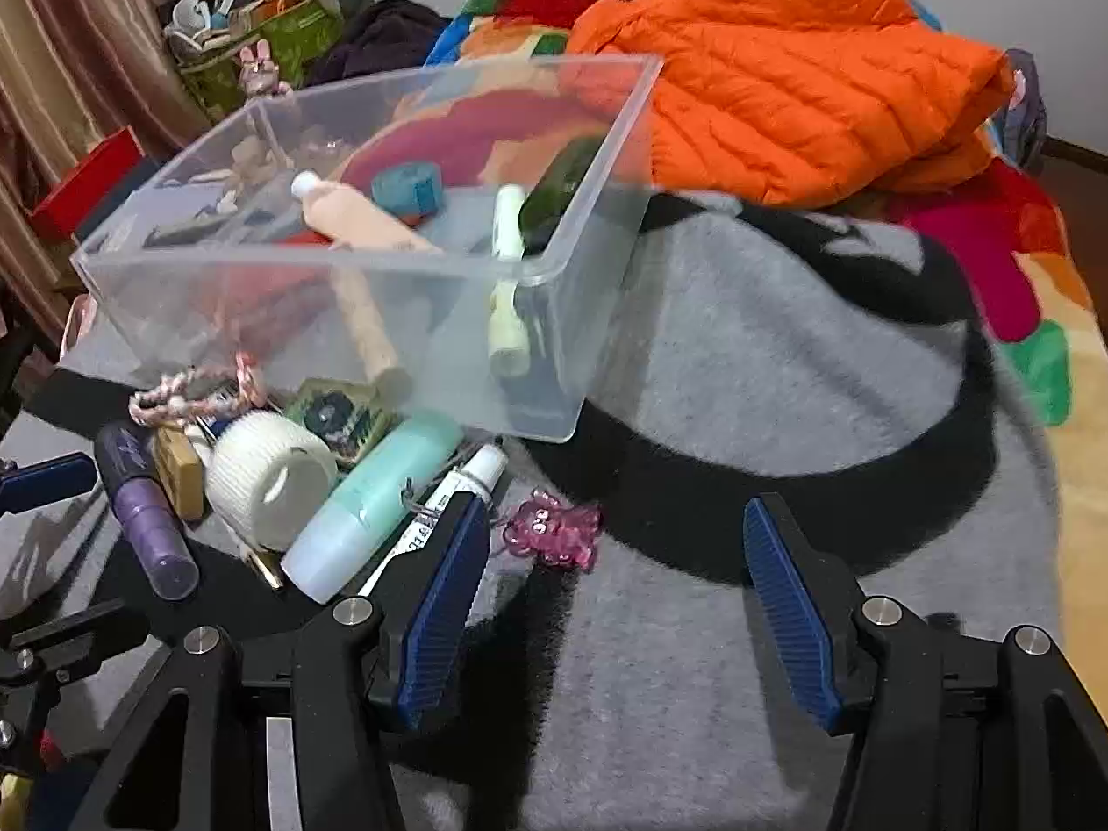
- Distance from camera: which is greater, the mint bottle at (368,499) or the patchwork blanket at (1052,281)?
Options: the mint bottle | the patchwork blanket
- the patchwork blanket
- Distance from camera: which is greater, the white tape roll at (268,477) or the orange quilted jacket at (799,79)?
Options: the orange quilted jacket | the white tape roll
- the orange quilted jacket
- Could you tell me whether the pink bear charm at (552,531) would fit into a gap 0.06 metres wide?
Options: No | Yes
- Yes
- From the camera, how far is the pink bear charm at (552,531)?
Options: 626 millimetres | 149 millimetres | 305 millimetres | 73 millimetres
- 149 millimetres
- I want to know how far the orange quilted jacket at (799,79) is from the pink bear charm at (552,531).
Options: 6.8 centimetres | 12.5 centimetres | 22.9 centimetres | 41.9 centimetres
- 41.9 centimetres
